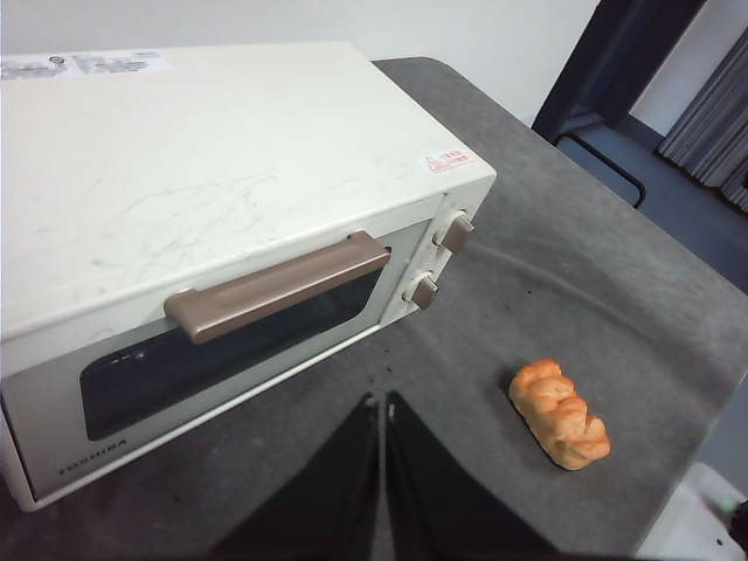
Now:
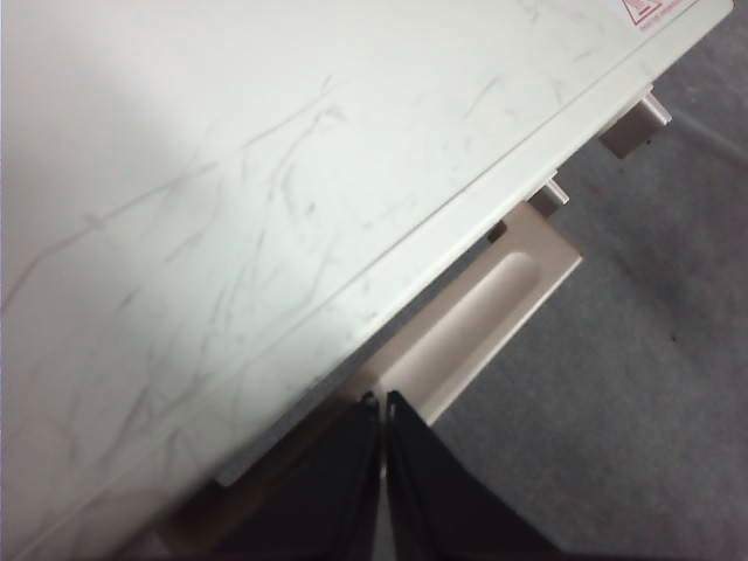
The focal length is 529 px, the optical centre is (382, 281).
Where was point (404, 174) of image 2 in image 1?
[299, 201]
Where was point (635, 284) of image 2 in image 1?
[514, 380]
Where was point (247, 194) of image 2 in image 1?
[229, 194]
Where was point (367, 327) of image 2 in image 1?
[270, 243]
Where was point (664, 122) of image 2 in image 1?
[469, 229]
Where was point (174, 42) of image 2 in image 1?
[210, 147]
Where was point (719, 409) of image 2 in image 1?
[582, 476]
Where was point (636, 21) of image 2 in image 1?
[432, 169]
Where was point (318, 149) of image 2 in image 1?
[262, 186]
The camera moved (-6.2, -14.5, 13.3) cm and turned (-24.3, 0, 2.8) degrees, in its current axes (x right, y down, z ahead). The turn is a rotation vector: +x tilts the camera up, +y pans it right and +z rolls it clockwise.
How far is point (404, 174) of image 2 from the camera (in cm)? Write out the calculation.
Same point in image 1: (299, 201)
Lens distortion: small
With the camera's turn undone = (299, 201) rotated by (24.3, 0, -2.8) degrees = (274, -56)
Shift in y = -56 − 174 = -230 px
Pixels from centre = -56 − 281 = -337 px
Depth = (focal length × move down − pixels from centre × move ahead) / shift = (529 × (-14.5) − (-337) × 13.3) / (-230) = (-7670.5 − (-4482.1)) / (-230) = -3188.4 / (-230) = 13.9 cm
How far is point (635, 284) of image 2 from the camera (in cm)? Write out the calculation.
Same point in image 1: (514, 380)
Lens distortion: small
With the camera's turn undone = (514, 380) rotated by (24.3, 0, -2.8) degrees = (515, 145)
Shift in y = 145 − 284 = -139 px
Pixels from centre = 145 − 281 = -136 px
Depth = (focal length × move down − pixels from centre × move ahead) / shift = (529 × (-14.5) − (-136) × 13.3) / (-139) = (-7670.5 − (-1808.8)) / (-139) = -5861.7 / (-139) = 42.2 cm
